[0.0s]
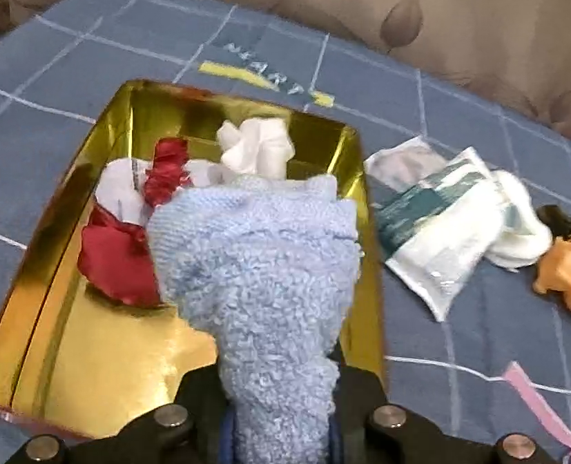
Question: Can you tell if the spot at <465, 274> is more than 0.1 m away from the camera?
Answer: yes

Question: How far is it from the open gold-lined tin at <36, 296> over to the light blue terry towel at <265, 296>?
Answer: The estimated distance from the light blue terry towel at <265, 296> to the open gold-lined tin at <36, 296> is 0.158 m.

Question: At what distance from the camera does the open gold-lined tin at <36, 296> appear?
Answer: From the lens, the open gold-lined tin at <36, 296> is about 0.191 m away.

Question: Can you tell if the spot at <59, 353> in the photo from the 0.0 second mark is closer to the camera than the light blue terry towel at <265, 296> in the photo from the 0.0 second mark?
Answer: no

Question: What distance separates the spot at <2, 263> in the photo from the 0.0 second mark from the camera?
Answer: Measured from the camera, the spot at <2, 263> in the photo from the 0.0 second mark is 0.216 m away.

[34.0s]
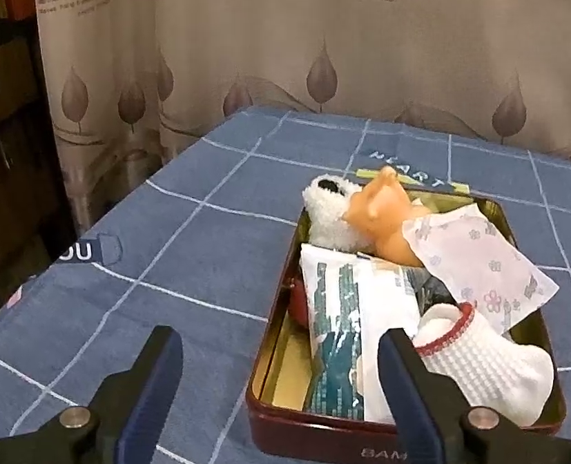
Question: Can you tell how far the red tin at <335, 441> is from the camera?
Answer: From the lens, the red tin at <335, 441> is about 0.198 m away.

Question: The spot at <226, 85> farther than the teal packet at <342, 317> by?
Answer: Taking the teal packet at <342, 317> as the reference, the spot at <226, 85> is farther away by 0.423 m.

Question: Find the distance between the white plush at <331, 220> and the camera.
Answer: Relative to the camera, the white plush at <331, 220> sits at a depth of 0.315 m.

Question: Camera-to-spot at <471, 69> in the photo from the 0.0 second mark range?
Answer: The depth of the spot at <471, 69> in the photo from the 0.0 second mark is 0.510 m.

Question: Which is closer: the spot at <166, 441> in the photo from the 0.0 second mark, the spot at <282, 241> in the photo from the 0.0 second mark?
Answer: Between the spot at <166, 441> in the photo from the 0.0 second mark and the spot at <282, 241> in the photo from the 0.0 second mark, the one closer to the camera is the spot at <166, 441> in the photo from the 0.0 second mark.

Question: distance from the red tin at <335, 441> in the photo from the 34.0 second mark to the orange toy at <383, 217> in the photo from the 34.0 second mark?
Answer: The orange toy at <383, 217> in the photo from the 34.0 second mark lies at a distance from the red tin at <335, 441> in the photo from the 34.0 second mark of about 0.150 m.

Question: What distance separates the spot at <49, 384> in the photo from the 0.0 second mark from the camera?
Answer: The spot at <49, 384> in the photo from the 0.0 second mark appears at a camera distance of 0.183 m.

